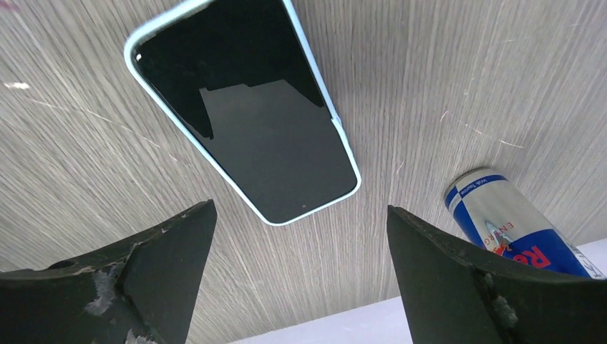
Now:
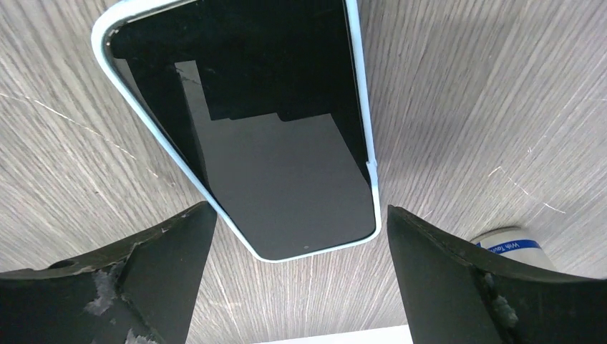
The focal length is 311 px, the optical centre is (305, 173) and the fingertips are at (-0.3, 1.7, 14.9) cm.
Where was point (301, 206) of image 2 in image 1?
[291, 166]
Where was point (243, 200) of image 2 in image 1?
[244, 167]
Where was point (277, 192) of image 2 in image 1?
[269, 156]
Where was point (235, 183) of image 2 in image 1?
[236, 153]
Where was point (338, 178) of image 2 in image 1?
[314, 136]
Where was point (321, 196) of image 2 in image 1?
[305, 154]
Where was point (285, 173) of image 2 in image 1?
[272, 138]
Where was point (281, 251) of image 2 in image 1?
[285, 213]
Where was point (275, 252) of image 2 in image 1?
[280, 215]
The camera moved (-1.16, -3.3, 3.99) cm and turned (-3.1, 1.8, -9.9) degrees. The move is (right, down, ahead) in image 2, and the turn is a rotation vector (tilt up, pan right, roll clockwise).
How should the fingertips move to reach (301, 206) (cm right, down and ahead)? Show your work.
In image 1: (291, 166)
Lens distortion: small
Corrected for the turn = (291, 166) rotated by (3.1, -1.8, 9.9) degrees = (284, 146)
Shift in y = 146 - 206 = -60 px
Pixels from centre = 146 - 173 = -27 px
Depth = (focal length * move down - pixels from centre * move ahead) / shift = (311 * (-3.3) - (-27) * 3.99) / (-60) = (-1026.3 - (-107.73)) / (-60) = -918.57 / (-60) = 15.3 cm
Right of the camera = (x - centre x) * depth / focal length = (301 - 305) * 15.3 / 311 = -0.2 cm
Down from the camera = (y - centre y) * depth / focal length = (206 - 173) * 15.3 / 311 = 1.6 cm
From the fingertips = (right, down, depth) - fingertips = (-0.2, 1.6, 15.3) - (-0.3, 1.7, 14.9) = (0.1, -0.1, 0.4) cm
Is that point where the fingertips would close? yes
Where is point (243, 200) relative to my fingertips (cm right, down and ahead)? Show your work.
In image 1: (244, 167)
Lens distortion: small
Corrected for the turn = (244, 167) rotated by (3.1, -1.8, 9.9) degrees = (237, 139)
Shift in y = 139 - 200 = -61 px
Pixels from centre = 139 - 173 = -34 px
Depth = (focal length * move down - pixels from centre * move ahead) / shift = (311 * (-3.3) - (-34) * 3.99) / (-61) = (-1026.3 - (-135.66)) / (-61) = -890.64 / (-61) = 14.6 cm
Right of the camera = (x - centre x) * depth / focal length = (243 - 305) * 14.6 / 311 = -2.9 cm
Down from the camera = (y - centre y) * depth / focal length = (200 - 173) * 14.6 / 311 = 1.3 cm
From the fingertips = (right, down, depth) - fingertips = (-2.9, 1.3, 14.6) - (-0.3, 1.7, 14.9) = (-2.6, -0.4, -0.3) cm
Is that point where the fingertips would close? maybe
